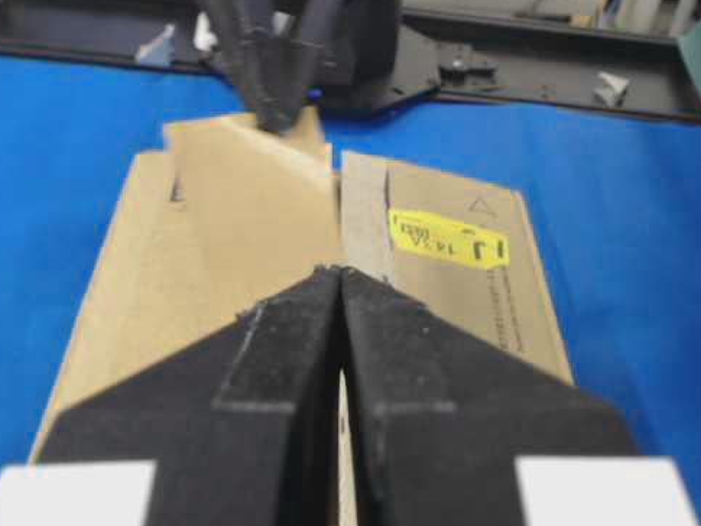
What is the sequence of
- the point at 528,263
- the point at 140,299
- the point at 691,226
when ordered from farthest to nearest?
1. the point at 691,226
2. the point at 528,263
3. the point at 140,299

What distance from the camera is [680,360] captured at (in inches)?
22.52

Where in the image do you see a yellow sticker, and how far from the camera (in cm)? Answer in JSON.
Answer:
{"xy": [448, 240], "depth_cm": 45.4}

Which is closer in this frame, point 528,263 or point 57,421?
point 57,421

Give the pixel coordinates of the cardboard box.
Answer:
(234, 249)

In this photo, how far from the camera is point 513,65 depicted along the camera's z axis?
876 mm

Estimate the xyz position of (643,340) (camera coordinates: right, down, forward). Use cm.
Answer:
(18.1, 4.8, 58.2)

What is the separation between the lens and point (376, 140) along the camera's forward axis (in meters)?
0.728

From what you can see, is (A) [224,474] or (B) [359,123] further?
(B) [359,123]

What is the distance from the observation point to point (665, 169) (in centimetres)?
75.3

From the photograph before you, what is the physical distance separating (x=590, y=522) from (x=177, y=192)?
39.0cm

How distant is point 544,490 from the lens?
8.1 cm

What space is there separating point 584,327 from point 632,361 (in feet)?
0.120

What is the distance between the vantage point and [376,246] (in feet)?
1.427

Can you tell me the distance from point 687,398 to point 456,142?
0.934 feet

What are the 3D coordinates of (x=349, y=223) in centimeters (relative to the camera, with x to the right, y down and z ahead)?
(-0.1, -1.9, 44.3)

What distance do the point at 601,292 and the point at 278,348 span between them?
52.9 cm

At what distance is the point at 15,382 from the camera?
0.488 metres

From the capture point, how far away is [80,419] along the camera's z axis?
0.094 meters
